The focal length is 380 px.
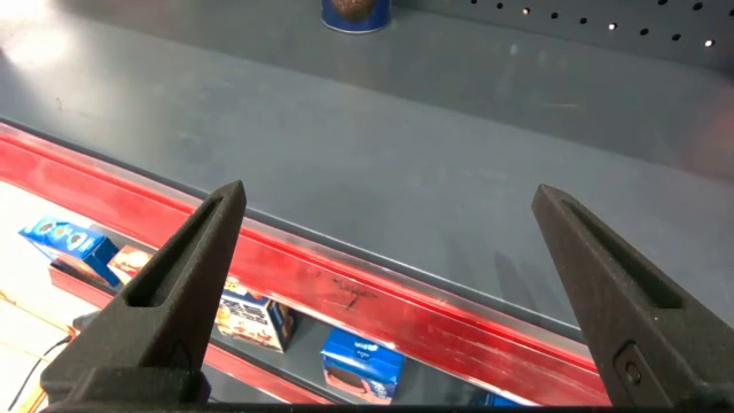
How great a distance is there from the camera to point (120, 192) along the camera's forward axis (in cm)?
26.8

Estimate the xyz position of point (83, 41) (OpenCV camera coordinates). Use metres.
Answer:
(-0.275, -0.160, 0.362)

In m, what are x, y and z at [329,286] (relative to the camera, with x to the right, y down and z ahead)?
(-0.022, 0.050, 0.233)

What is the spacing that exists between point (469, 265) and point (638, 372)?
0.473ft

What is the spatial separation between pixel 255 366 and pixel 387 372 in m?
0.226

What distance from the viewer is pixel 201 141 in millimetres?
280

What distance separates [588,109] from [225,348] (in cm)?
54.0

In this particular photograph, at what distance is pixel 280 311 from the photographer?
1.600 ft

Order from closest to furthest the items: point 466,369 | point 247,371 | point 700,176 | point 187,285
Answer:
point 187,285
point 466,369
point 700,176
point 247,371

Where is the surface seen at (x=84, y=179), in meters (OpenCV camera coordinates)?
(-0.210, -0.019, 0.277)

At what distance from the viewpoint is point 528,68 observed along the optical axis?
0.339m

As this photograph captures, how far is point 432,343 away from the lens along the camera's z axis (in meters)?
0.225

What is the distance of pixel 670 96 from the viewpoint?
316 millimetres

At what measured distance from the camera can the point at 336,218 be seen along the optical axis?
0.240m

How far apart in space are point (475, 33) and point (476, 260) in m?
0.258

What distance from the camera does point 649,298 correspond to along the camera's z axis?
82 mm

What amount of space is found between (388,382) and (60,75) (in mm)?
436

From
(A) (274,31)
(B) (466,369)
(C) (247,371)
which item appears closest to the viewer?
(B) (466,369)

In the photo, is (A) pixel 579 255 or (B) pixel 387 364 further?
(B) pixel 387 364

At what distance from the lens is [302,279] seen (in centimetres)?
23.8

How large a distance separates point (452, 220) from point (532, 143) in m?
0.099

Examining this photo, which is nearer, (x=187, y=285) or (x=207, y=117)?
(x=187, y=285)

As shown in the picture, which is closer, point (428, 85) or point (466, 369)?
point (466, 369)
